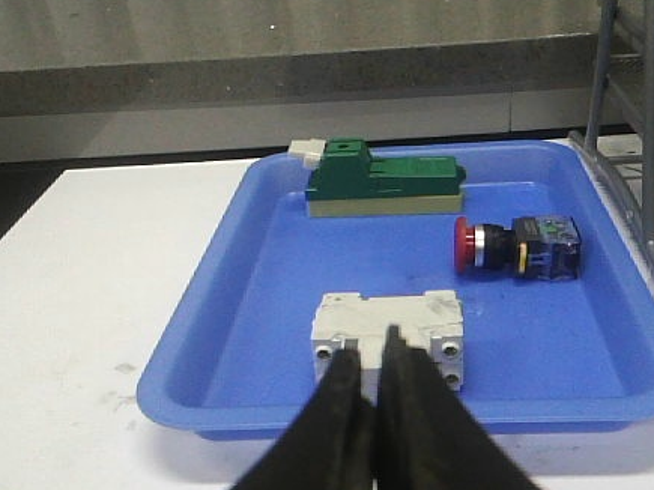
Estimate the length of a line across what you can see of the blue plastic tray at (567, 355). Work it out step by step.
Real span ≈ 26.0 cm
Edges: (186, 294), (646, 284)
Apparent span = sqrt((646 - 186)^2 + (294 - 284)^2) = 460 px
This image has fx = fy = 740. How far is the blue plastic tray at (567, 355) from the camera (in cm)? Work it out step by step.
Depth = focal length * real span / apparent span = 740 * 26.0 / 460 = 41.8 cm
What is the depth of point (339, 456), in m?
0.085
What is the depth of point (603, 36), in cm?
56.1
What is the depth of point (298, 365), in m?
0.406
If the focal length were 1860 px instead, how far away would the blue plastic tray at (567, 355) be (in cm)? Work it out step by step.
Depth = focal length * real span / apparent span = 1860 * 26.0 / 460 = 105.1 cm
